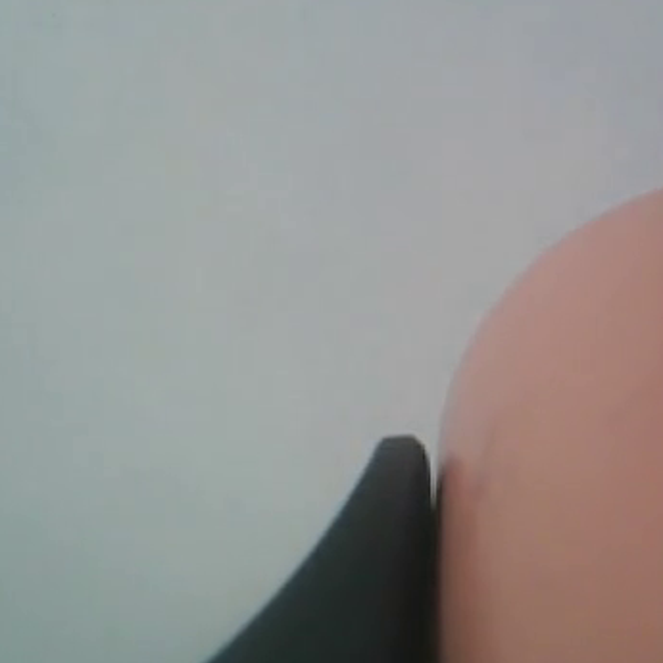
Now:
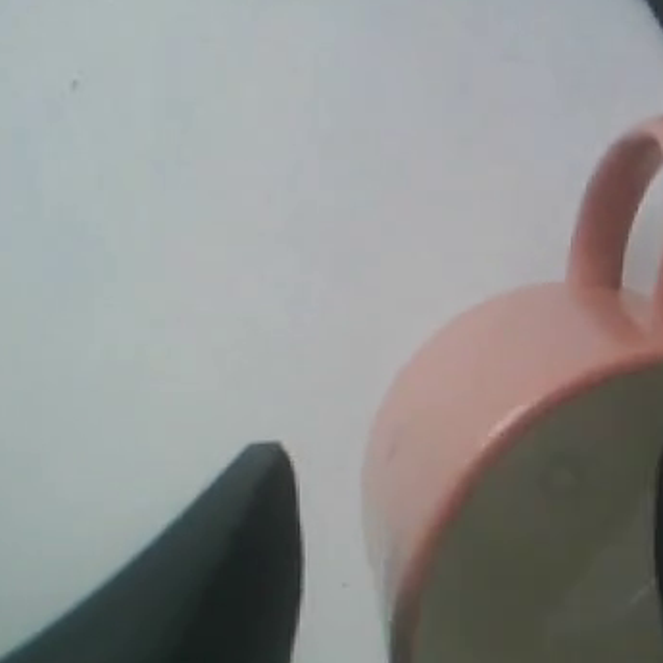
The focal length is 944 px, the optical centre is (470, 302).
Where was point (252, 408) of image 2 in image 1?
[264, 324]
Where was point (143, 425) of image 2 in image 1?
[115, 343]
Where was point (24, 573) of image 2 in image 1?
out of view
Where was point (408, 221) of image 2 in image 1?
[487, 58]
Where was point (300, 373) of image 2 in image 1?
[330, 278]
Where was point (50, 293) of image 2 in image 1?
out of view
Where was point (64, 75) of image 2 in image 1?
out of view
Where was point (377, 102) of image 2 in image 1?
out of view
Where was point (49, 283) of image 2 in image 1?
out of view
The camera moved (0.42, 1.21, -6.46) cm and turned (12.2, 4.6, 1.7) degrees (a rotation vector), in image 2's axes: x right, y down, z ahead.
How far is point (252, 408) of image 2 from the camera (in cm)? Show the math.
Match in image 1: (264, 324)
Lens distortion: small
With the camera's turn undone = (264, 324) rotated by (-12.2, -4.6, -1.7) degrees = (179, 540)
Disparity in y = 540 - 408 = 132 px
Pixels from centre = 540 - 302 = 238 px
Depth = (focal length * move down - pixels from centre * move ahead) / disparity = (944 * 1.21 - 238 * (-6.46)) / 132 = (1142.24 - (-1537.48)) / 132 = 2679.72 / 132 = 20.3 cm
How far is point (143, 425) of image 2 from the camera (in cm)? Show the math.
Match in image 1: (115, 343)
Lens distortion: small
With the camera's turn undone = (115, 343) rotated by (-12.2, -4.6, -1.7) degrees = (16, 567)
Disparity in y = 567 - 425 = 142 px
Pixels from centre = 567 - 302 = 265 px
Depth = (focal length * move down - pixels from centre * move ahead) / disparity = (944 * 1.21 - 265 * (-6.46)) / 142 = (1142.24 - (-1711.9)) / 142 = 2854.14 / 142 = 20.1 cm
